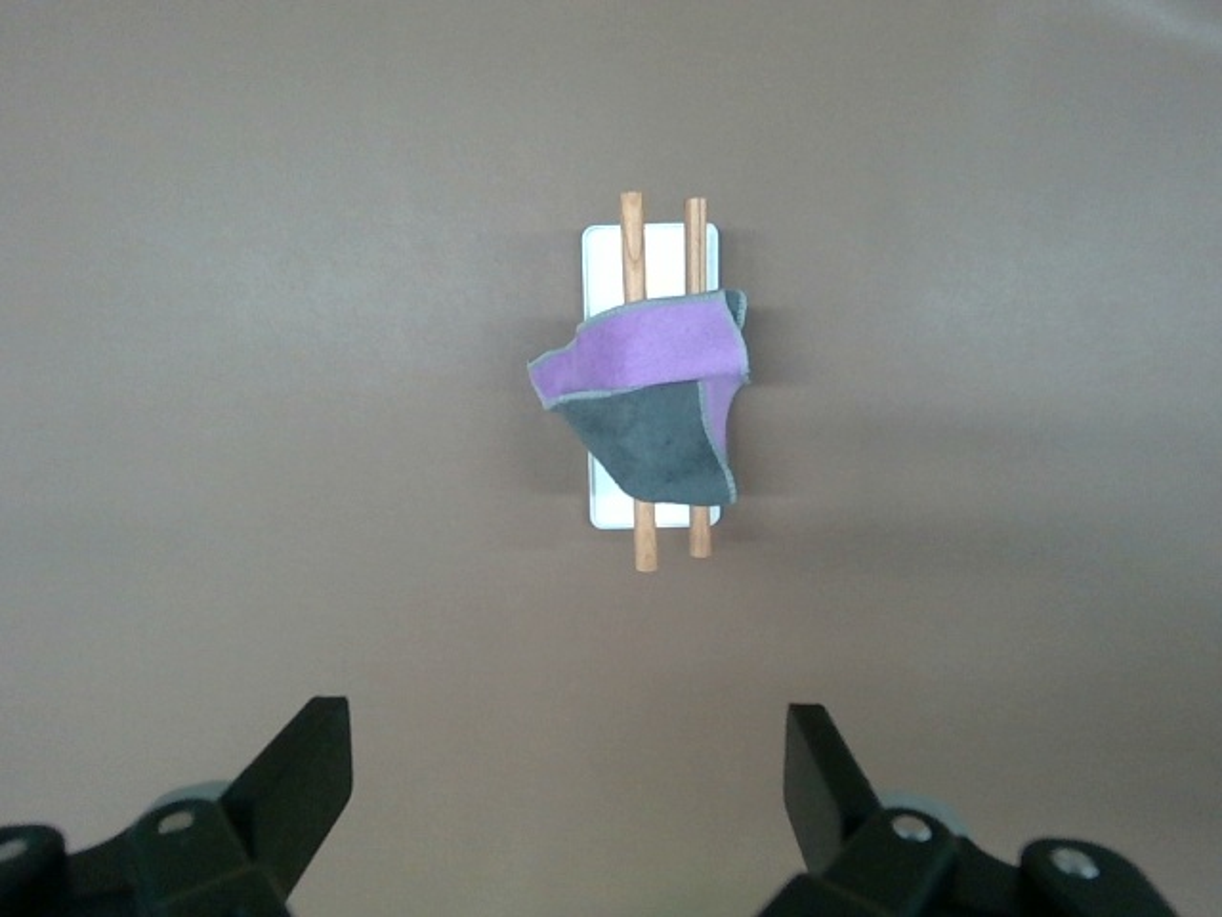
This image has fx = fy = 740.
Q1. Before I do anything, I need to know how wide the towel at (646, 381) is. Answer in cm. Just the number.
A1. 13.6

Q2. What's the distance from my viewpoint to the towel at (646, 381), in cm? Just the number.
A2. 45.9

